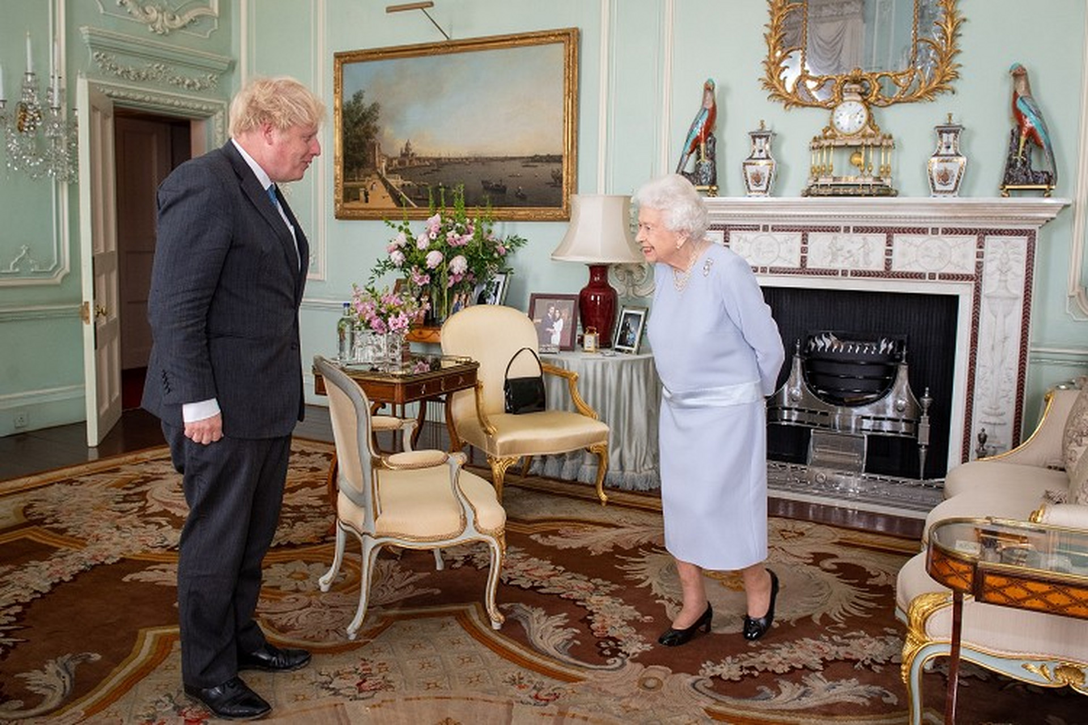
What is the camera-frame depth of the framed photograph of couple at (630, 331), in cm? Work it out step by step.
Opposite edges: (634, 308), (624, 353)
Physical size across the line of sight ≈ 27.0 cm
Apparent size = √((634 - 624)² + (353 - 308)²) = 46 px
Focal length ≈ 970 px
Distance = focal length × physical size / apparent size = 970 × 27.0 / 46 = 569.3 cm
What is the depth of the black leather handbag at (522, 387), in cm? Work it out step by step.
Opposite edges: (522, 348), (526, 414)
Physical size across the line of sight ≈ 33.1 cm
Apparent size = √((526 - 522)² + (414 - 348)²) = 66 px
Distance = focal length × physical size / apparent size = 970 × 33.1 / 66 = 486.5 cm
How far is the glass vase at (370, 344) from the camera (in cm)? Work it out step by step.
Opposite edges: (370, 329), (370, 364)
Physical size across the line of sight ≈ 16.0 cm
Apparent size = 364 - 329 = 35 px
Distance = focal length × physical size / apparent size = 970 × 16.0 / 35 = 443.4 cm
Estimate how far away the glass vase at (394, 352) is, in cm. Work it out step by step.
Opposite edges: (395, 331), (395, 372)
Physical size across the line of sight ≈ 18.7 cm
Apparent size = 372 - 331 = 41 px
Distance = focal length × physical size / apparent size = 970 × 18.7 / 41 = 442.4 cm
